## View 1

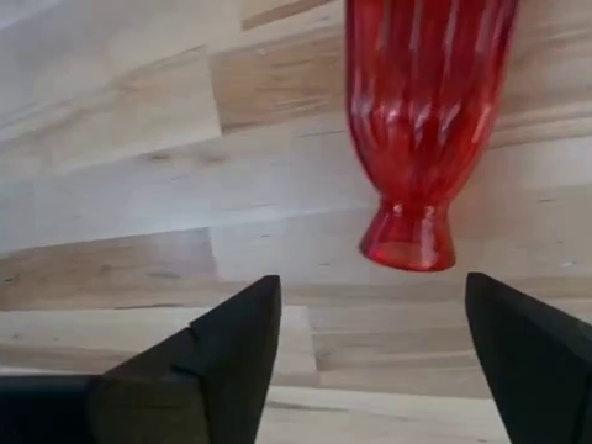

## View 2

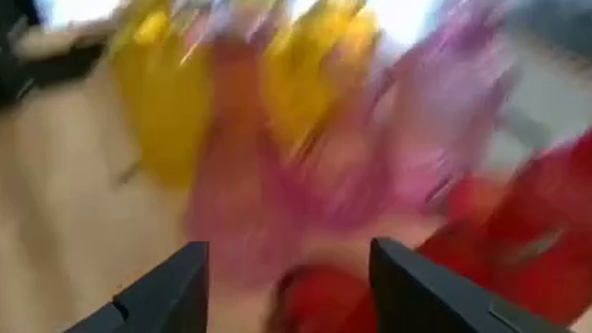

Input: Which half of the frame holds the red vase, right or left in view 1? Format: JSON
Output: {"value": "right"}
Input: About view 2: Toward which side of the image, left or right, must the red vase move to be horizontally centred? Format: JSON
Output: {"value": "left"}
